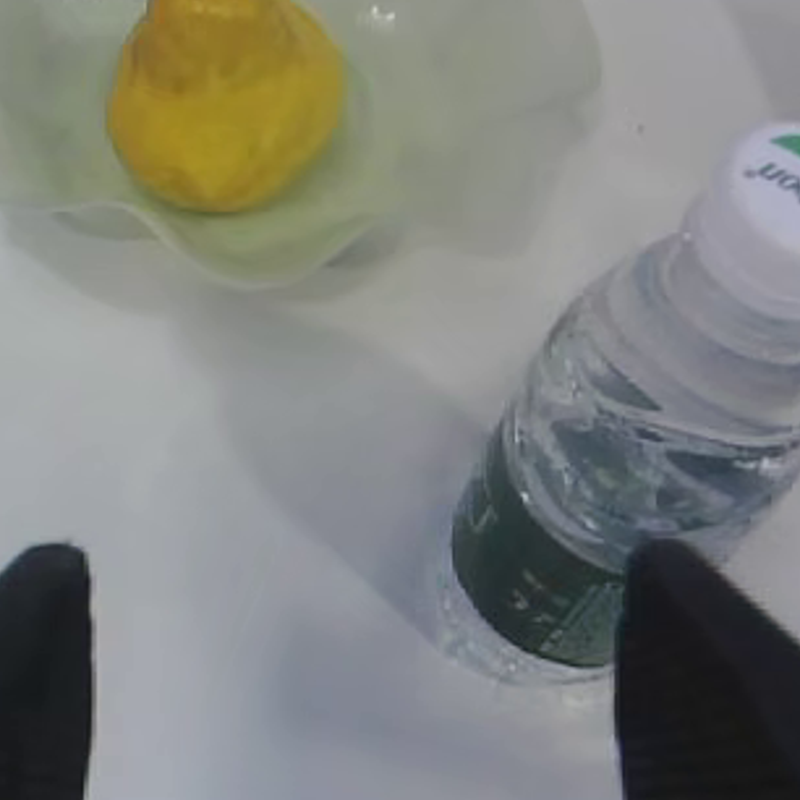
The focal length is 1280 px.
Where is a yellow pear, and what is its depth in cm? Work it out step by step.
Position in the image: (223, 108)
Edges: (125, 43), (326, 143)
Size in pixels = sqrt((326 - 125)^2 + (143 - 43)^2) = 225 px
Physical size: about 6.7 cm
Depth = focal length * physical size / size in pixels = 1280 * 6.7 / 225 = 38.1 cm
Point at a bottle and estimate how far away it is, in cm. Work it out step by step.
Position in the image: (665, 414)
Edges: (563, 314), (772, 504)
Size in pixels = sqrt((772 - 563)^2 + (504 - 314)^2) = 282 px
Physical size: about 5.6 cm
Depth = focal length * physical size / size in pixels = 1280 * 5.6 / 282 = 25.4 cm
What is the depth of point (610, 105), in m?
0.470
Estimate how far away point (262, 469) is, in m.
0.366
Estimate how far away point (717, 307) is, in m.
0.226
